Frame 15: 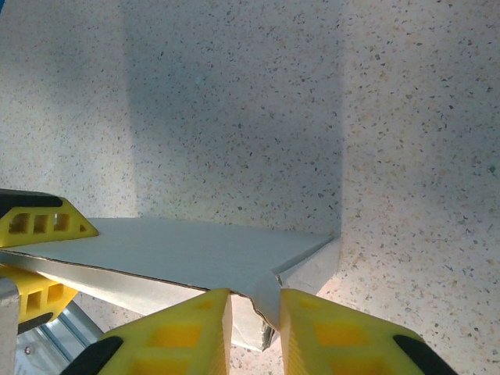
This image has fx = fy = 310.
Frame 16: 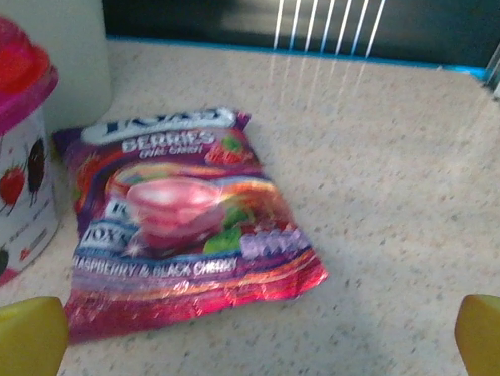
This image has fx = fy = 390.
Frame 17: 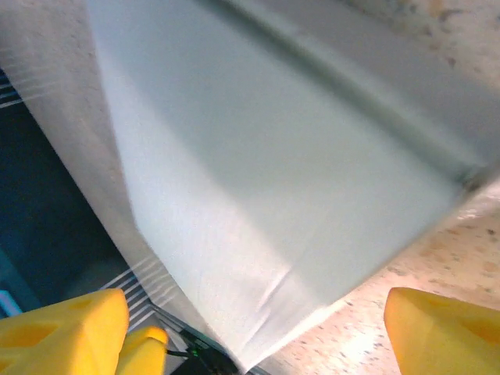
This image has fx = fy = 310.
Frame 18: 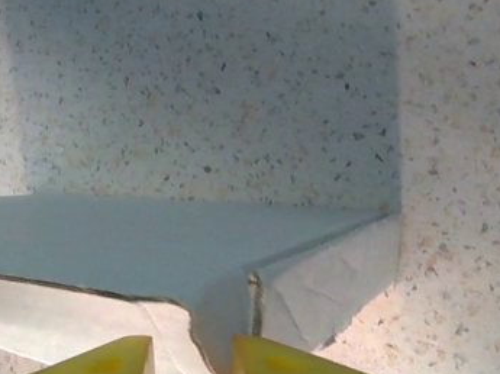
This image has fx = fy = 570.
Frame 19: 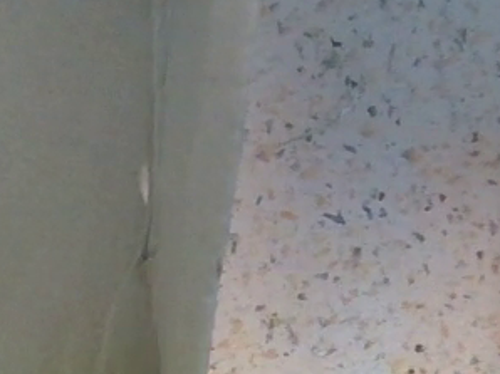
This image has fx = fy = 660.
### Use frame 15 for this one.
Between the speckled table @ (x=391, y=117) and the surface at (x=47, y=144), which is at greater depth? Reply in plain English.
That would be the surface at (x=47, y=144).

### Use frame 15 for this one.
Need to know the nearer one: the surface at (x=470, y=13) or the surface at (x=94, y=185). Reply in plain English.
Going with the surface at (x=470, y=13).

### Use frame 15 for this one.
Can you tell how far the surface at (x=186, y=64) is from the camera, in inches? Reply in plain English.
I'd estimate 12.4 inches.

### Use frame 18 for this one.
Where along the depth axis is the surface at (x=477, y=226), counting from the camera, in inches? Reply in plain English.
Around 8.5 inches.

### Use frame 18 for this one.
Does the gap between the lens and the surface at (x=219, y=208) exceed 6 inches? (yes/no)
yes

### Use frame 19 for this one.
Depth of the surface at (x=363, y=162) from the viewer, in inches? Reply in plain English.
Approximately 5.3 inches.

